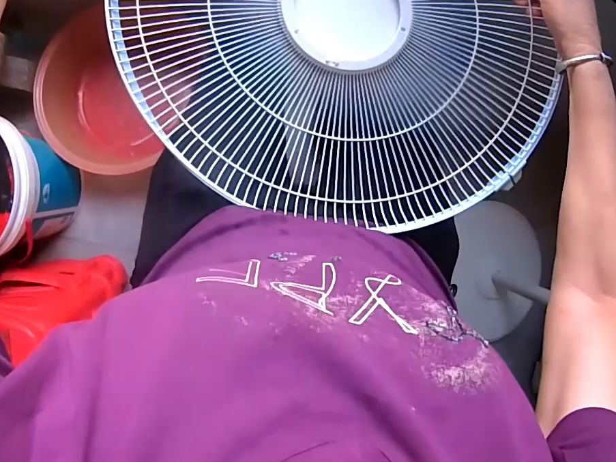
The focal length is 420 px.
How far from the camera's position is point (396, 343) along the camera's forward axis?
8.52 inches

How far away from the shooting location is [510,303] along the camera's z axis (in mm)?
1023

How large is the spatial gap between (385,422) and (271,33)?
0.359m

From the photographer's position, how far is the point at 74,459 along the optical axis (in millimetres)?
116

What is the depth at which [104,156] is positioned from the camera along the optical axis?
949 mm

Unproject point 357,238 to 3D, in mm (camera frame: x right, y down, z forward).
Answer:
(43, 6, 362)

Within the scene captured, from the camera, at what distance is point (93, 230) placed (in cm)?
99.2

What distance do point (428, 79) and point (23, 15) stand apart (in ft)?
3.557

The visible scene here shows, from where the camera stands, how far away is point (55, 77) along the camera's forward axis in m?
0.817

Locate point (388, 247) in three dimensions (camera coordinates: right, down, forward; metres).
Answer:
(0.073, 0.014, 0.374)

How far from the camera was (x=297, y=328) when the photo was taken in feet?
0.650

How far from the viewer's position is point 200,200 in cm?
44.2

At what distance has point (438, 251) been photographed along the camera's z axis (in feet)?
1.657

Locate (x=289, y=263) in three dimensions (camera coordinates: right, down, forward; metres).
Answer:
(-0.011, 0.020, 0.260)
